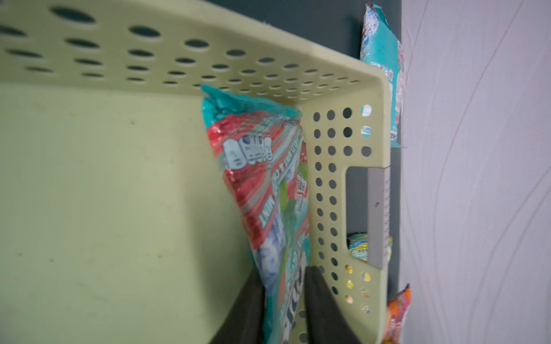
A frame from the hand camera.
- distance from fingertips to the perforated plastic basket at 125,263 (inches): 3.8
